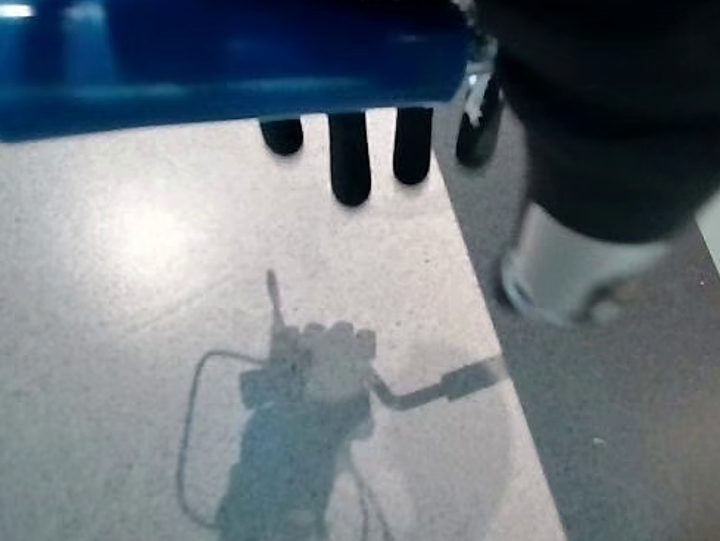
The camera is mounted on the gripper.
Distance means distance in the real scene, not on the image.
### Kindly provide the distance between the spot at (13, 173) and the spot at (463, 320). Reply in plain English.
The estimated distance from the spot at (463, 320) to the spot at (13, 173) is 37.9 centimetres.

### how about the spot at (174, 229), is it farther than 20 centimetres from the camera
(yes/no)
yes

### Please verify whether the lens is less than 26 centimetres from the spot at (215, 308). (yes/no)
no

### what is distance of the spot at (645, 70) to the camera
Reply in plain English.
Seen from the camera, the spot at (645, 70) lies at a depth of 6.7 centimetres.

### How far is the spot at (122, 513) from where the picture was taken? Reply in plain English.
From the lens, the spot at (122, 513) is about 33.1 centimetres away.

